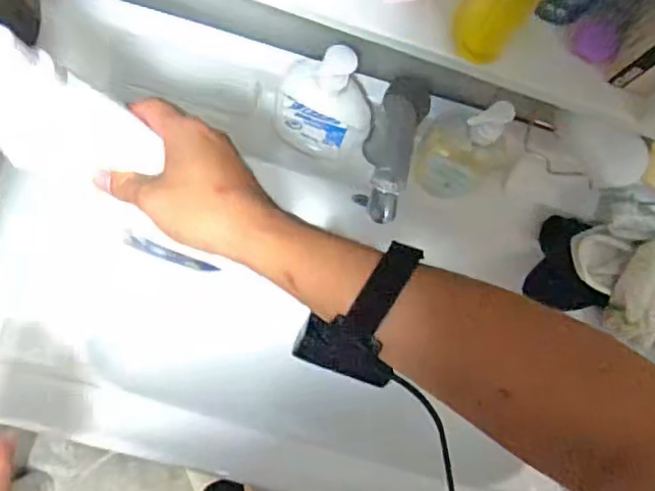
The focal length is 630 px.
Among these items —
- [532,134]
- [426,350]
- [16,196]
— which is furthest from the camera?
[16,196]

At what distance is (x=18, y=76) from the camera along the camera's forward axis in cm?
43.9

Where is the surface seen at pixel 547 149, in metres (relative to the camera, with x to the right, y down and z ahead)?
(0.222, -0.097, 0.629)

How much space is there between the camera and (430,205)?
90.2 cm

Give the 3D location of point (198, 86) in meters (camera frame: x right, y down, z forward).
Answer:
(-0.154, -0.190, 0.763)

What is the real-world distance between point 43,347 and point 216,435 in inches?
8.53

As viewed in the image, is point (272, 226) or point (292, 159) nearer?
point (272, 226)

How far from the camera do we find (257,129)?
2.542 feet

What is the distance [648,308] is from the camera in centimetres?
67.8

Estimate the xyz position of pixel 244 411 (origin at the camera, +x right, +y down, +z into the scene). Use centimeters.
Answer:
(-9.8, 19.7, 75.9)

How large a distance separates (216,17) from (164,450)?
1.618 ft

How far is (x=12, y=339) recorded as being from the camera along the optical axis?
27.79 inches

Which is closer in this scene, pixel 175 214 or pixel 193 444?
pixel 175 214

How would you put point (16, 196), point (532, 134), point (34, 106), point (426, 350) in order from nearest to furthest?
1. point (426, 350)
2. point (34, 106)
3. point (532, 134)
4. point (16, 196)

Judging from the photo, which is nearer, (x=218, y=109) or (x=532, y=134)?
(x=532, y=134)

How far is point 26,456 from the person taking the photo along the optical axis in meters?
1.407

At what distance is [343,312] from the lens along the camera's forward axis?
0.381 meters

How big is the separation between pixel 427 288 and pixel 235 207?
0.430 ft

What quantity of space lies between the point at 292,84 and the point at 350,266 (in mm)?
329

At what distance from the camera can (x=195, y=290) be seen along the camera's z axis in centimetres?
76.6

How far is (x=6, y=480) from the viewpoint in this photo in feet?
1.550

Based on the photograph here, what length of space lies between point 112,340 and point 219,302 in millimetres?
127

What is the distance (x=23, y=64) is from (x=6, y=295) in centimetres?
35.4
